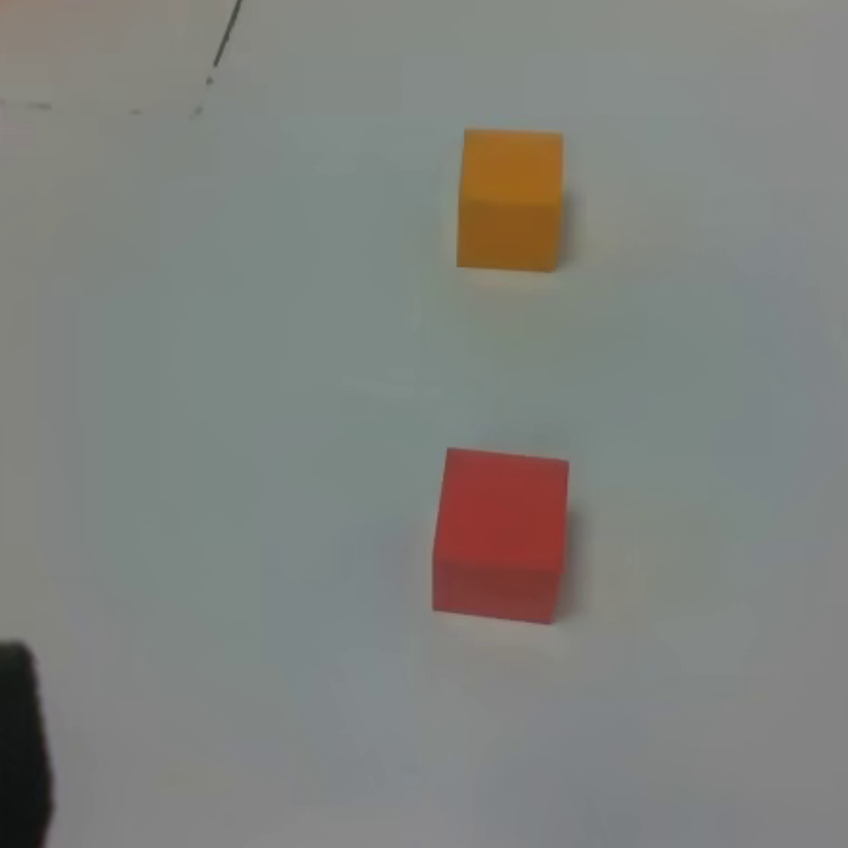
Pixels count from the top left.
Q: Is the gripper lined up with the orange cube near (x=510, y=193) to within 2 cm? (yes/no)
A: no
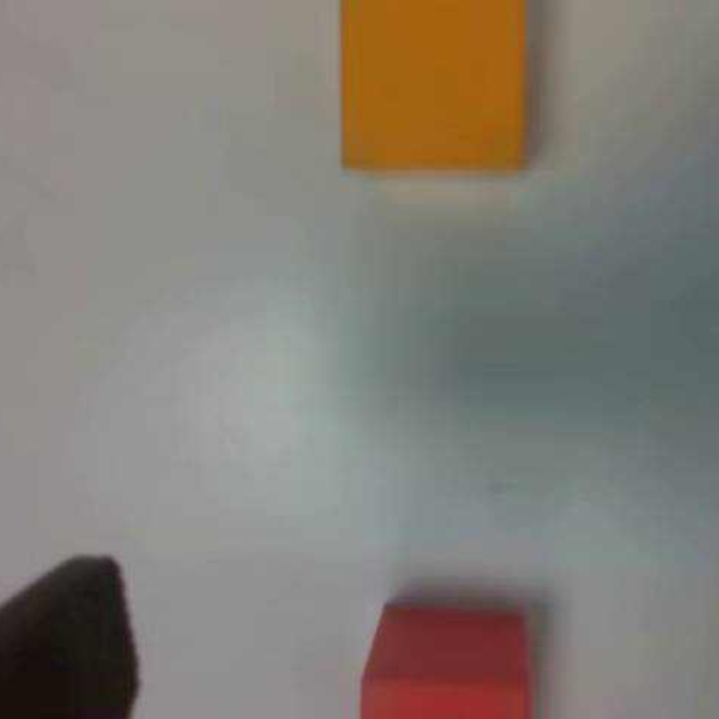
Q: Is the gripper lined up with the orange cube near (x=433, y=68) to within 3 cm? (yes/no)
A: no
